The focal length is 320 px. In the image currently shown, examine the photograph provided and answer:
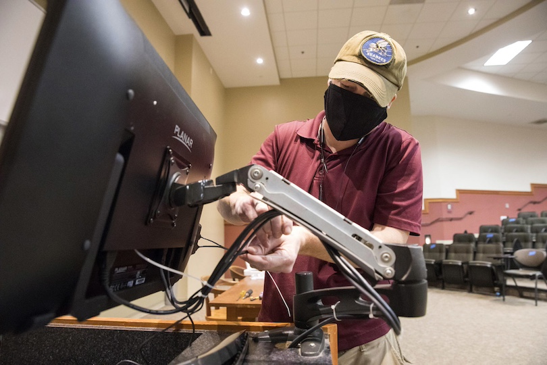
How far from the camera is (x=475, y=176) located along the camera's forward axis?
9383mm

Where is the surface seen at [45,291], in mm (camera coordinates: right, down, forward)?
(-250, 119, 354)

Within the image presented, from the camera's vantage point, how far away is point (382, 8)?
4633 millimetres

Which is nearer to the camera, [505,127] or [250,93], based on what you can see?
[250,93]

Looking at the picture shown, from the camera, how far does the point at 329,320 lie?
0.60 m

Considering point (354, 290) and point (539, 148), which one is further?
point (539, 148)

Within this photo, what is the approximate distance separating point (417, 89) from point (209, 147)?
25.2 ft

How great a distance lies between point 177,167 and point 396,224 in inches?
25.7

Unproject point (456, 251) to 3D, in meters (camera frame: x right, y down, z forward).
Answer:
(3.51, 1.32, 6.19)

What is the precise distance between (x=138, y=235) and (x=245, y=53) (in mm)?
5443

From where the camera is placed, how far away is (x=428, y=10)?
15.5 ft

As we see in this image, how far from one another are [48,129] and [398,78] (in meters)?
0.83

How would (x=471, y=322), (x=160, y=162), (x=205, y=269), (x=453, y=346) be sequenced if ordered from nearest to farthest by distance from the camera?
(x=160, y=162), (x=453, y=346), (x=471, y=322), (x=205, y=269)

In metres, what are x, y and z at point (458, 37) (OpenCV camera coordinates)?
(3.14, -2.46, 5.50)

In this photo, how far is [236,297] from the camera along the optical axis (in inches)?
86.1

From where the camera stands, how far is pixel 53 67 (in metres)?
0.31

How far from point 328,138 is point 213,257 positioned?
16.1 ft

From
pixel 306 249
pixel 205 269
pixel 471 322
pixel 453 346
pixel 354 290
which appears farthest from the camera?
pixel 205 269

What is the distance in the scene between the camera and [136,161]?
1.43 feet

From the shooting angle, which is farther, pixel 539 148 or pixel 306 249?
pixel 539 148

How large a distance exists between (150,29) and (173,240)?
4192 mm

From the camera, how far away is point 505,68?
23.3 ft

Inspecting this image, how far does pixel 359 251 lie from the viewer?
500mm
